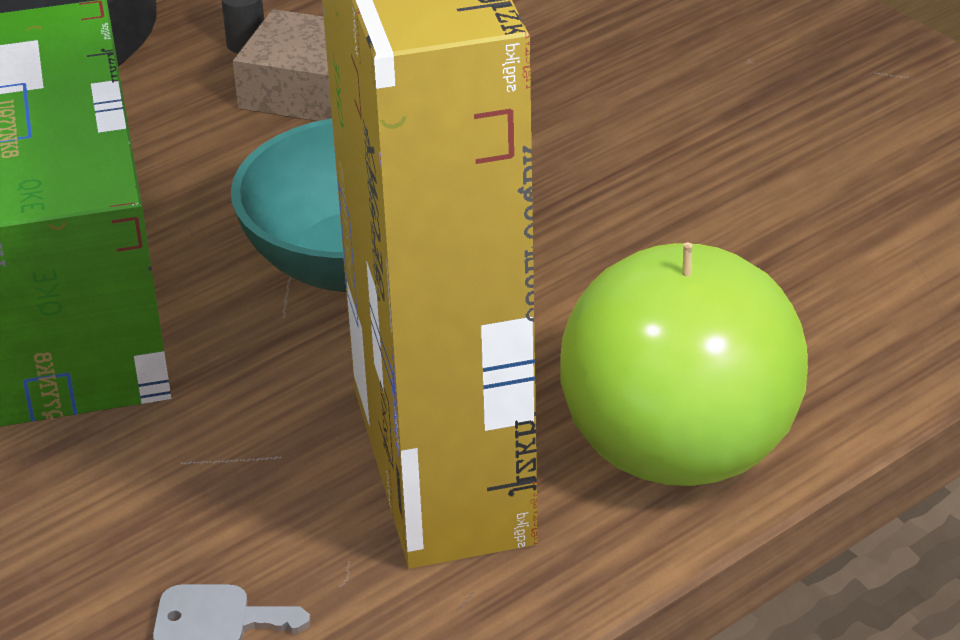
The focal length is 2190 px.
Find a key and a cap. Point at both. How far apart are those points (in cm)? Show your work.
Key: at (220, 614), depth ≈ 61.1 cm
Cap: at (241, 21), depth ≈ 84.1 cm
Difference across the image ≈ 19.8 cm
Depth difference = 84.1 - 61.1 = 23.0 cm
Total distance = sqrt(difference across the image^2 + depth difference^2) = sqrt(19.8^2 + 23.0^2) = 30.3 cm
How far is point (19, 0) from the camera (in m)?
0.818
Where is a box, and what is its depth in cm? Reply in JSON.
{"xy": [440, 262], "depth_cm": 56.2}
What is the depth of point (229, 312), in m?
0.723
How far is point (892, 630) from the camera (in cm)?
155.9
